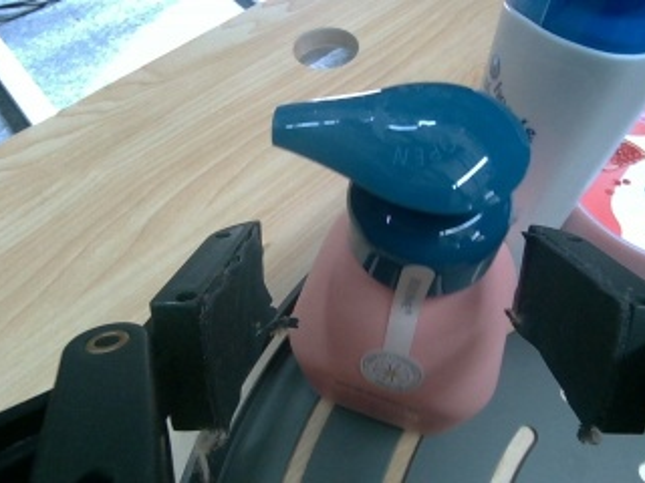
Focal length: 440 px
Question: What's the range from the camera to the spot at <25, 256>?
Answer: 25.8 cm

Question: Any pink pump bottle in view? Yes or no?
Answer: Yes

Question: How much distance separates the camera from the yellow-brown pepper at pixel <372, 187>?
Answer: Yellow-brown pepper not found

